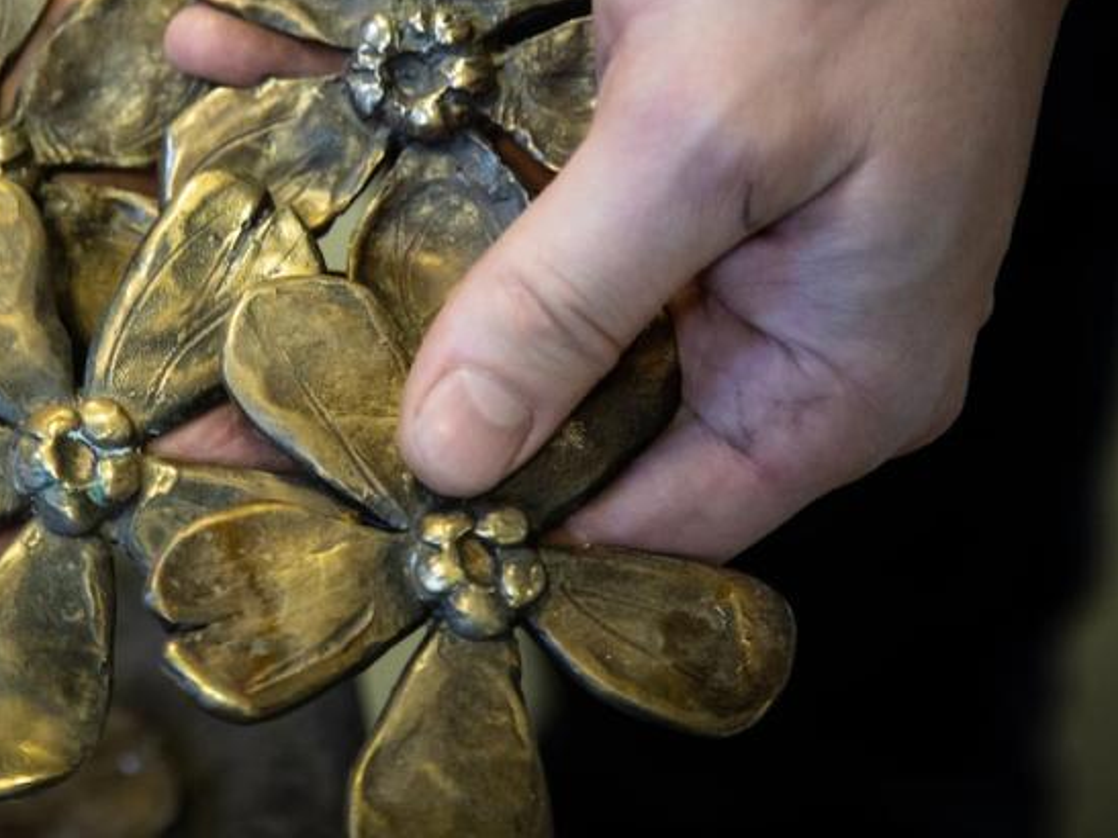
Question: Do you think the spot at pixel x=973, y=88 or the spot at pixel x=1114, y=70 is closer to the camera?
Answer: The spot at pixel x=973, y=88.

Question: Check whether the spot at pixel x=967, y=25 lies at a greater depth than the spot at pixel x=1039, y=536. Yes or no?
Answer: No.

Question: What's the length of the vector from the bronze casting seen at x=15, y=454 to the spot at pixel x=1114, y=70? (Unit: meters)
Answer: Approximately 0.193 metres.

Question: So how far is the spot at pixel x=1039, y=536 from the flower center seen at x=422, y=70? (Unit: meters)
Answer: Approximately 0.148 metres.

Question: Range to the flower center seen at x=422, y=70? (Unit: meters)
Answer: Approximately 0.454 metres.

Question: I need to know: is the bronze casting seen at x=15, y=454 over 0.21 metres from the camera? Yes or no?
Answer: Yes.

